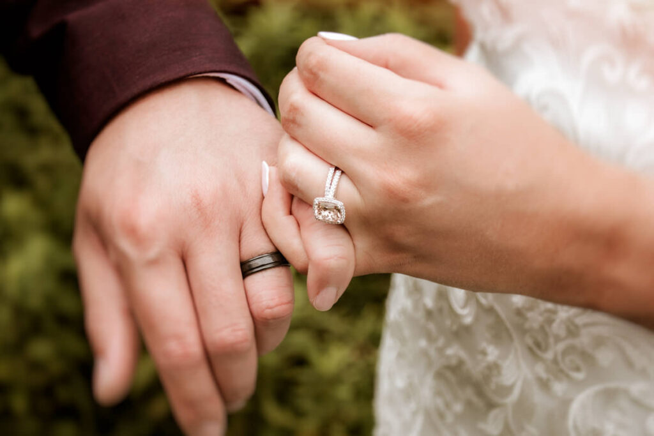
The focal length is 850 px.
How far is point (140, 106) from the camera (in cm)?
40.4
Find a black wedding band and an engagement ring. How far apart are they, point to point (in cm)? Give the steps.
Black wedding band: at (263, 263), depth ~ 38.7 cm
Engagement ring: at (329, 202), depth ~ 36.2 cm
Difference across the image ~ 4.1 cm
Depth difference = 38.7 - 36.2 = 2.5 cm
Straight-line distance = sqrt(difference across the image**2 + depth difference**2) = sqrt(4.1**2 + 2.5**2) = 4.8 cm
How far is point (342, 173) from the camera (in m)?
0.365
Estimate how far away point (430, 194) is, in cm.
34.4
